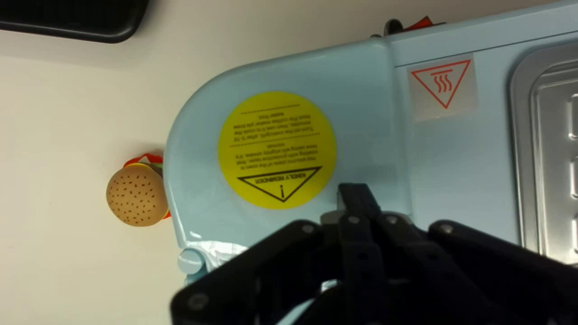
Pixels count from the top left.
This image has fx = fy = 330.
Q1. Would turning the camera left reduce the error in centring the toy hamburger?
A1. yes

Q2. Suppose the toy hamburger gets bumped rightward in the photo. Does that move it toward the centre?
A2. yes

